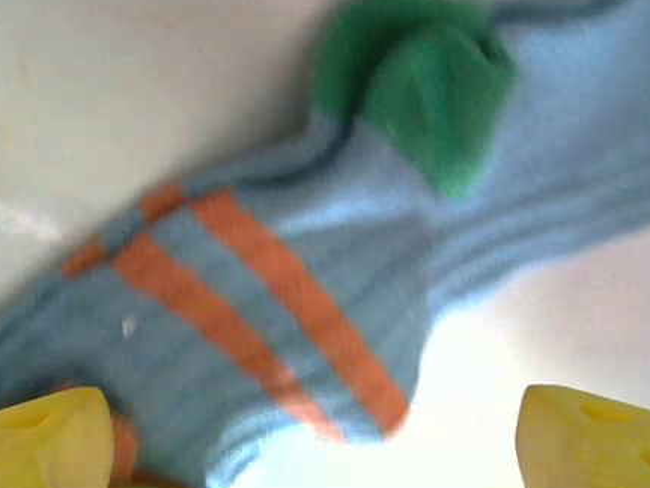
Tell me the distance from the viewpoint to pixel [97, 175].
Approximately 11.4 cm.
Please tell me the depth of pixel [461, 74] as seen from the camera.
Approximately 12.3 cm.
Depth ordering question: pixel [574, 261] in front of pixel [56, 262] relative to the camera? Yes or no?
No.
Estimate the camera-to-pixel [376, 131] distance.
Approximately 12.3 cm.
